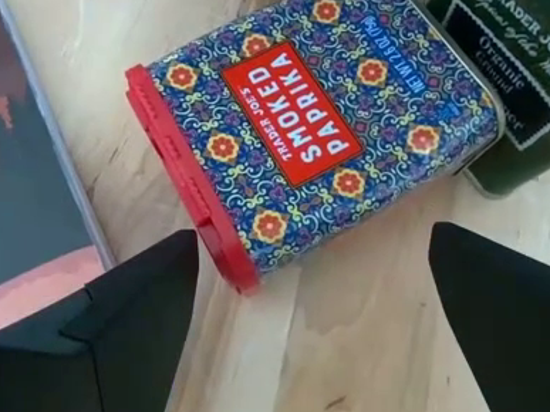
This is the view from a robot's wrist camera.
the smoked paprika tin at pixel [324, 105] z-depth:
12 cm
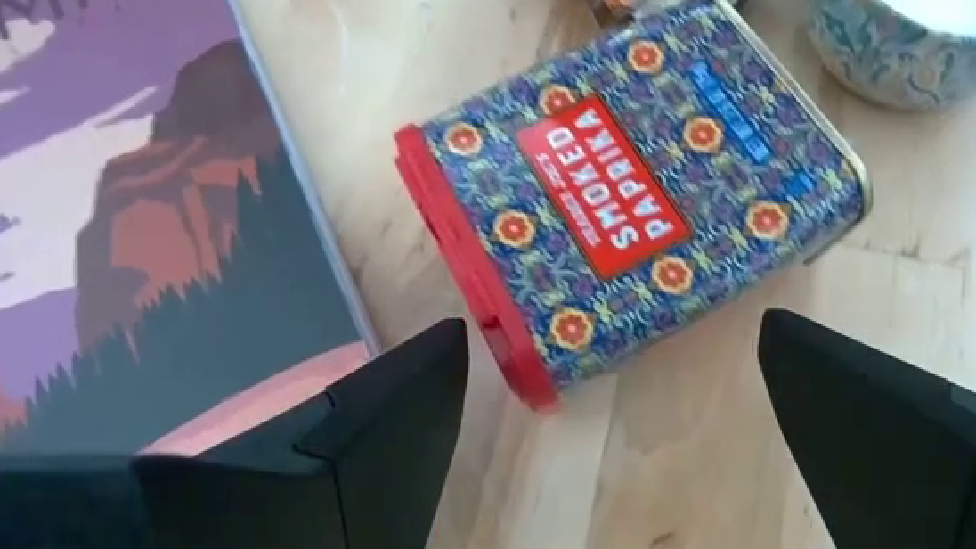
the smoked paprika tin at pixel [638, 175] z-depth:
12 cm
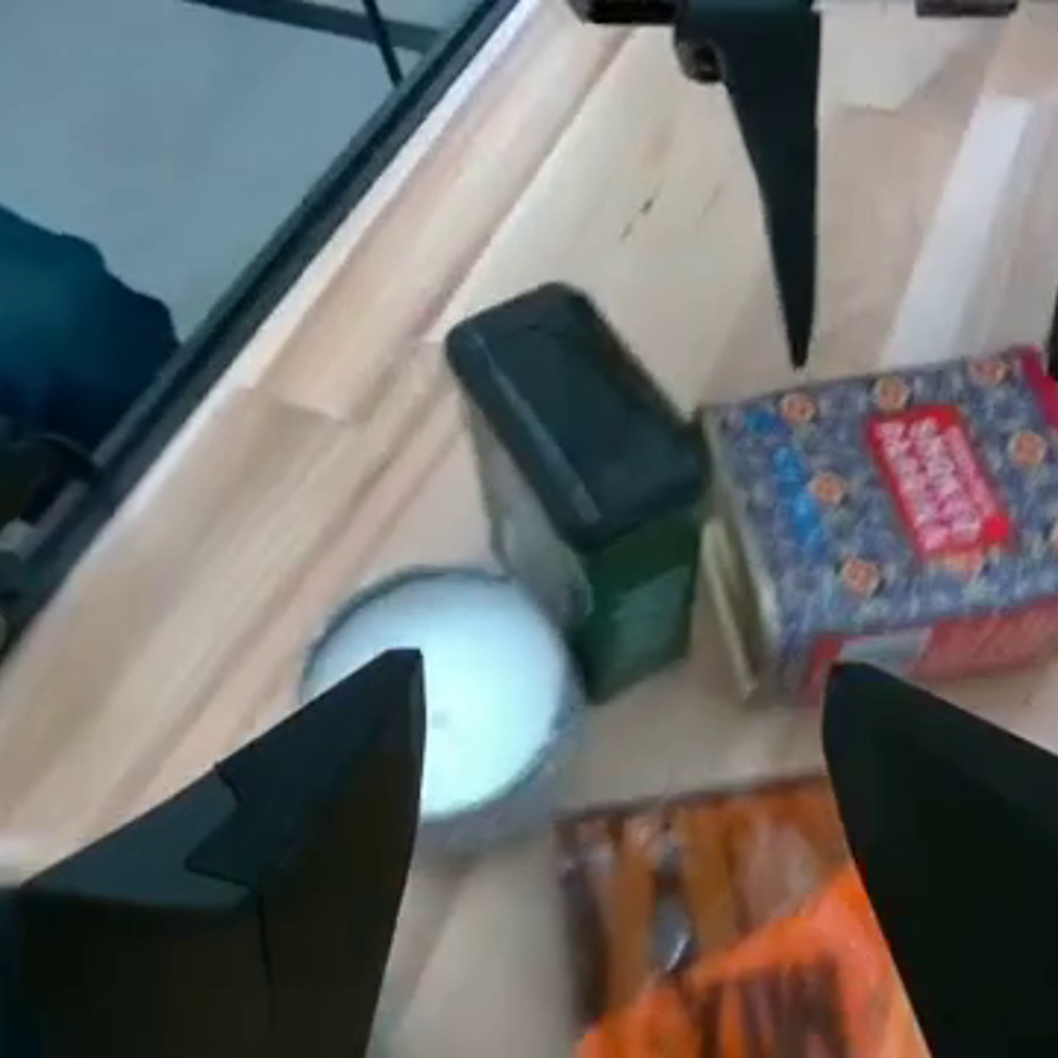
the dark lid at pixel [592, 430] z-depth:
17 cm
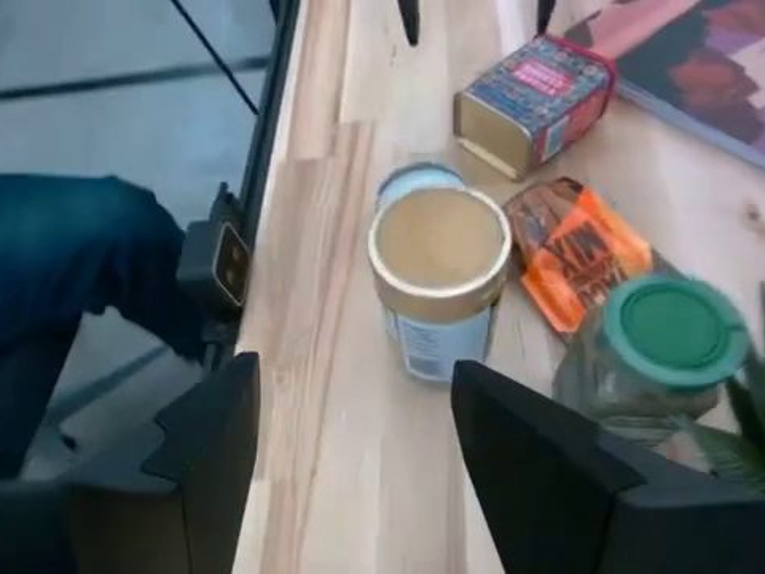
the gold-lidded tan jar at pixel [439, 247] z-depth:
21 cm
